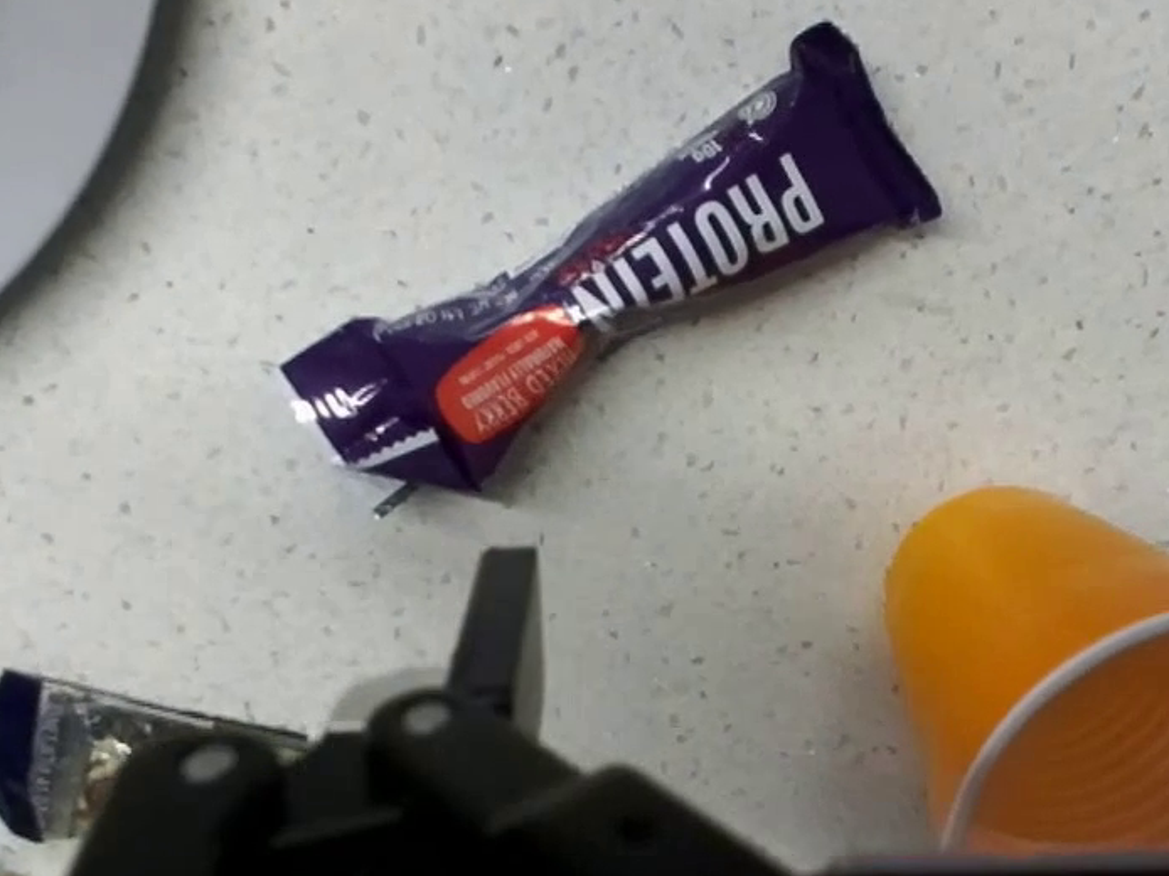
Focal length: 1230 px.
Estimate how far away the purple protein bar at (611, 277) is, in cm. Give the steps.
Real size ≈ 14.2 cm
Endpoints: (332, 444), (884, 116)
Size in pixels = √((884 - 332)² + (444 - 116)²) = 642 px
Distance = focal length × real size / size in pixels = 1230 × 14.2 / 642 = 27.2 cm
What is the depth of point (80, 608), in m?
0.31
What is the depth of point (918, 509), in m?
0.31
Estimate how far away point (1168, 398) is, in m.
0.30
